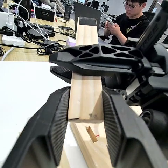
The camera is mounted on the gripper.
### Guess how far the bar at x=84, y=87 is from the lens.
Somewhere near 9.7 cm.

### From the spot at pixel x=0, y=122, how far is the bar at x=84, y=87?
I get 24.4 cm.

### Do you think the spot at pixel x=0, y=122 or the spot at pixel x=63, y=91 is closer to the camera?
Should be the spot at pixel x=63, y=91.

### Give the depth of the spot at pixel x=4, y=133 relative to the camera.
I'd estimate 22.1 cm.

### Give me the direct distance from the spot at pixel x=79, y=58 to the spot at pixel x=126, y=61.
roughly 4.8 cm

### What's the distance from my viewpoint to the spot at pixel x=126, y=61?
Roughly 10.5 cm.

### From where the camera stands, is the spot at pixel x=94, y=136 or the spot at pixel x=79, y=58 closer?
The closer one is the spot at pixel x=79, y=58.

